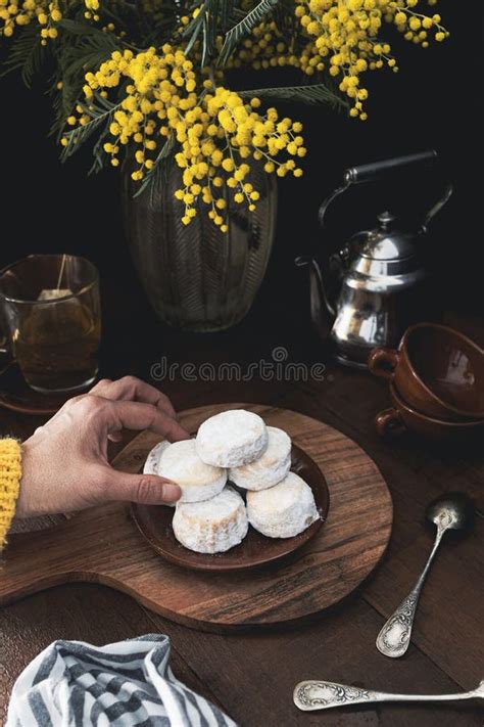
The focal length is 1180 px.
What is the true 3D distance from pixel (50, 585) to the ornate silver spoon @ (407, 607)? approx. 25.1 cm
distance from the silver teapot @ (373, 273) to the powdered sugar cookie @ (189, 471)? approx. 28.2 cm
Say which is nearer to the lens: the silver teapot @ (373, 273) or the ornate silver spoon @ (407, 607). the ornate silver spoon
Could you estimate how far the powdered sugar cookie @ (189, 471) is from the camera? approx. 82.9 cm
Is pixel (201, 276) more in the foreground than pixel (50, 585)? nope
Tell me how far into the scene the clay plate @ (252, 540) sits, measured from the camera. approx. 83.8 cm
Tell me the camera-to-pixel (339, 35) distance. approx. 87.4 cm
